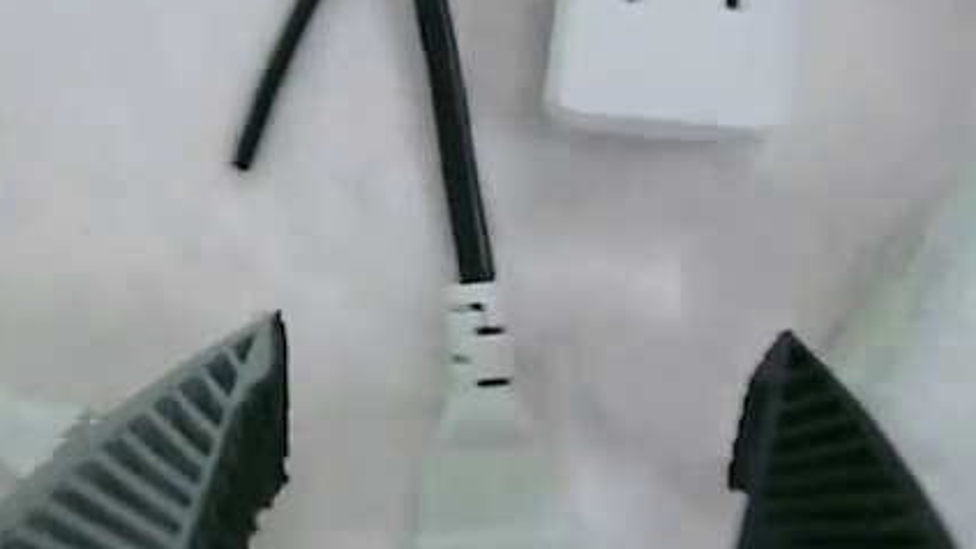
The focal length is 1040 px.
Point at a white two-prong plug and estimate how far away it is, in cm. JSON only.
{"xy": [494, 501], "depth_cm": 14.5}
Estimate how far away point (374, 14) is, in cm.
16.3
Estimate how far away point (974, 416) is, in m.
0.135
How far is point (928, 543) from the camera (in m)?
0.088
